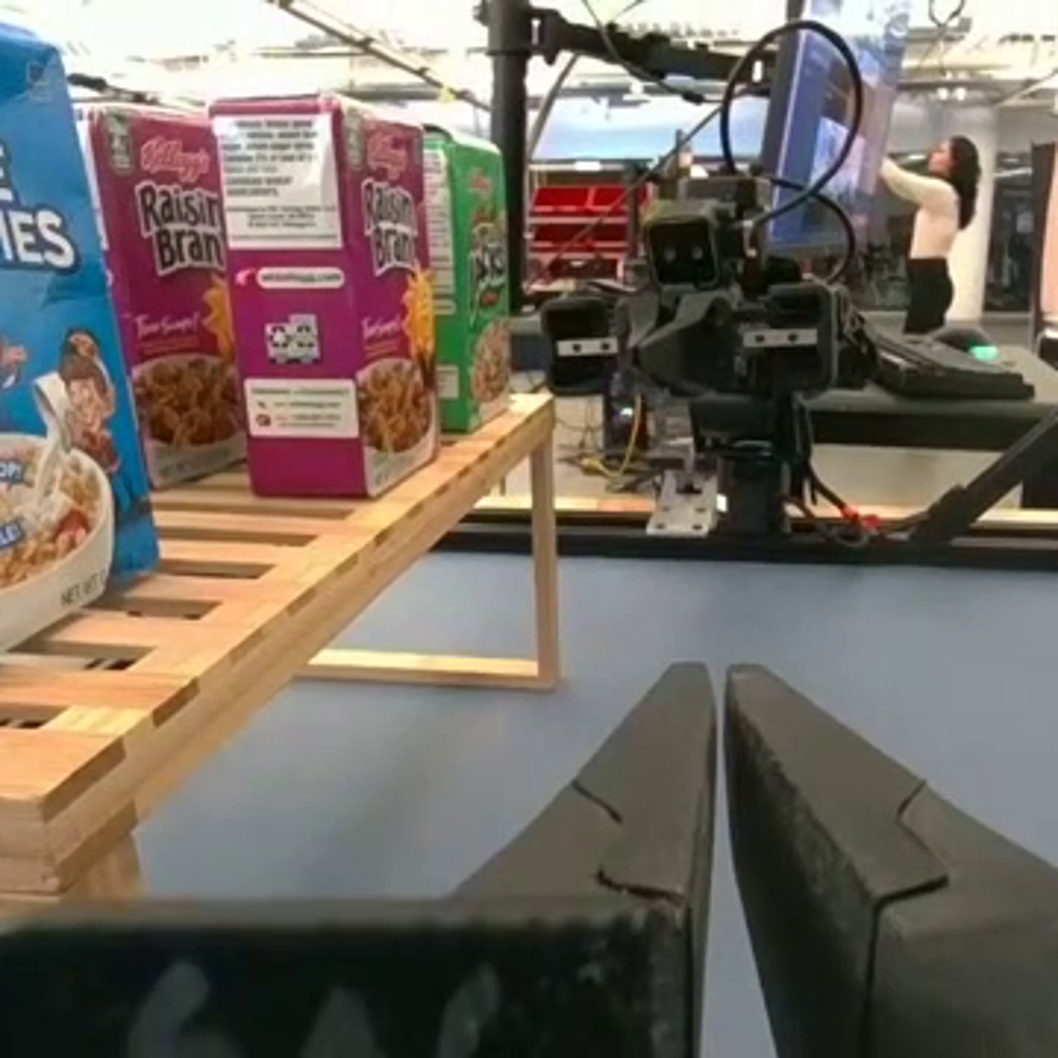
What's the real length of the pink Raisin Bran box near (318,163), longest dimension (centimeters)?
Answer:
Approx. 11.7 cm
